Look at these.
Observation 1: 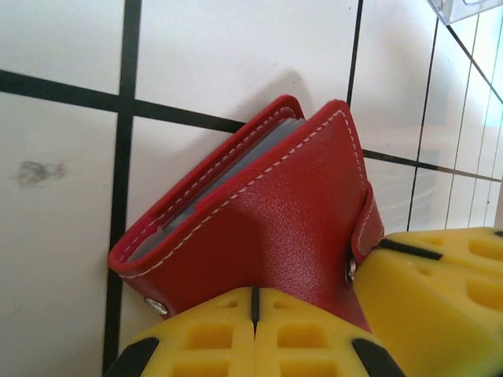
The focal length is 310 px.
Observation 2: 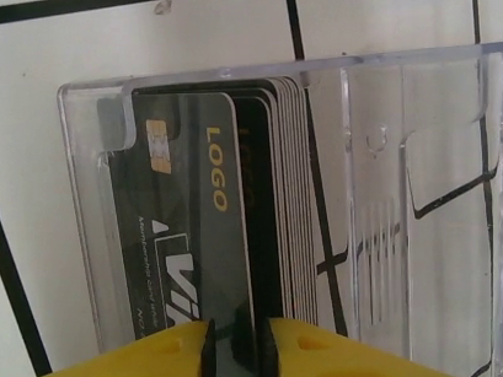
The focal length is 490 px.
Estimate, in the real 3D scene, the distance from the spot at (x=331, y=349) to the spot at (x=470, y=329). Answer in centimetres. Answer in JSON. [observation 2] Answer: {"estimate_cm": 19.3}
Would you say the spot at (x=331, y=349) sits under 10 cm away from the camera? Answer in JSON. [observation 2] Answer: {"estimate": true}
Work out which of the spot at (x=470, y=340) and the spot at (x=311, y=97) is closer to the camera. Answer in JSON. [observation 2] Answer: {"estimate": "spot at (x=311, y=97)"}
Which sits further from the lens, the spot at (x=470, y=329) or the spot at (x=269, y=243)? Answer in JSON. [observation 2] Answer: {"estimate": "spot at (x=470, y=329)"}
